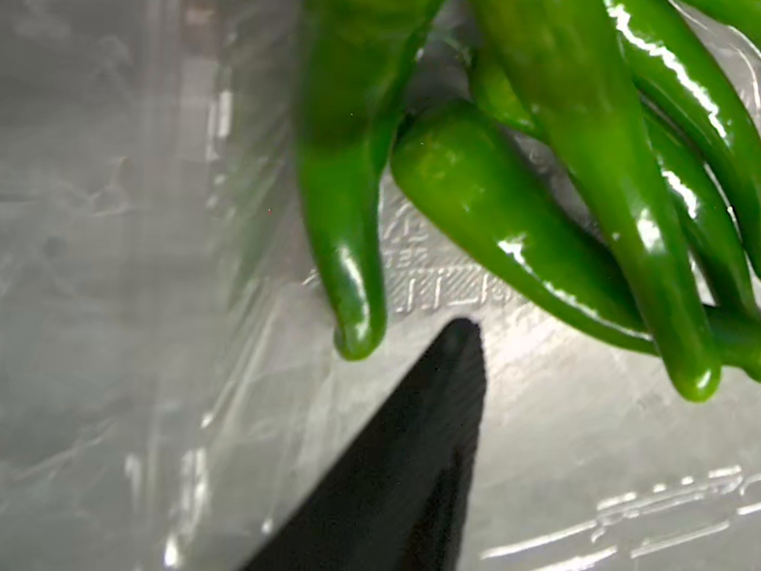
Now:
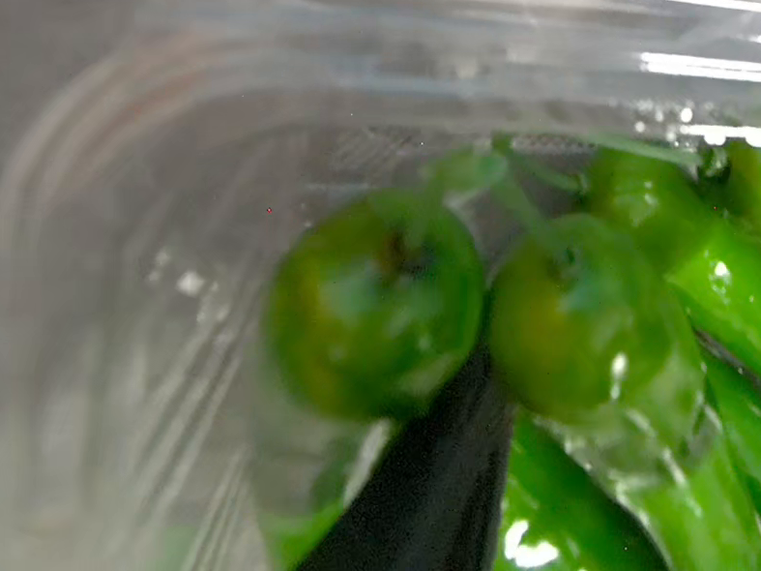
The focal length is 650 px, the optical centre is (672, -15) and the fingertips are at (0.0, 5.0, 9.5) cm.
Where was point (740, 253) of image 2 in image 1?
[649, 0]
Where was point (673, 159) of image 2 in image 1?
out of view
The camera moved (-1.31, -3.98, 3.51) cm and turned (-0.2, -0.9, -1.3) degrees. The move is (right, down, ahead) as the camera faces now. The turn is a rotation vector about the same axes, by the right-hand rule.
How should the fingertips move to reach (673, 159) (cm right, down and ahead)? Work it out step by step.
Same point in image 1: out of view, so can't triangulate
Depth by eye ≈ 12.5 cm
Right of the camera ≈ 0.0 cm
Down from the camera ≈ 3.1 cm
From the fingertips = (right, down, depth) - fingertips = (0.0, 3.1, 12.5) - (0.0, 5.0, 9.5) = (0.0, -1.9, 3.0) cm
Between the fingers? no
